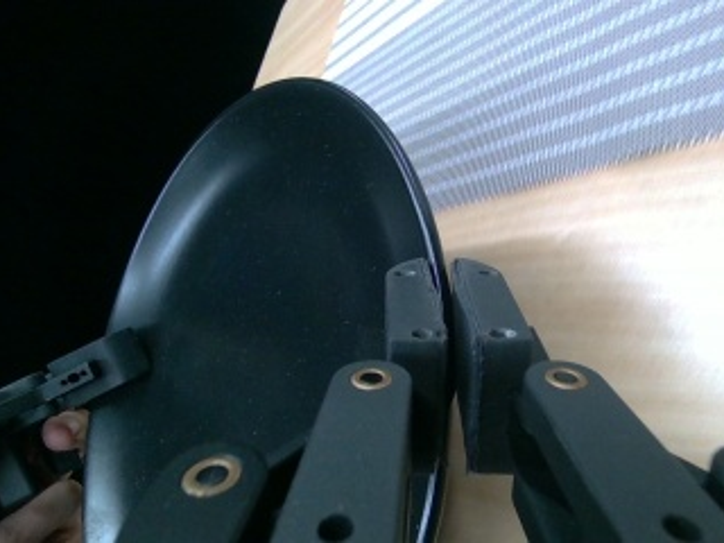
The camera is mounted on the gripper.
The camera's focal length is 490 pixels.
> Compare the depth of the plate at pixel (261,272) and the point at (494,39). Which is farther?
The point at (494,39).
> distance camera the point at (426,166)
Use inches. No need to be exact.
10 inches.
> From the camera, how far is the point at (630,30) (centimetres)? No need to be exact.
18 centimetres.
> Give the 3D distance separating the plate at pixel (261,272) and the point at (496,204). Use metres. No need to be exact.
0.10 metres.
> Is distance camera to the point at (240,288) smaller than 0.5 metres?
Yes.
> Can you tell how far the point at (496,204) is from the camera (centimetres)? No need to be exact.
20 centimetres.
